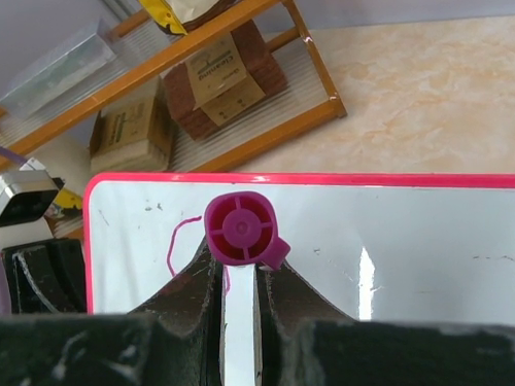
Of the whiteboard near (397, 248) and the purple marker near (239, 219), the more distant from the viewpoint is the whiteboard.
The purple marker near (239, 219) is roughly 0.7 inches across.
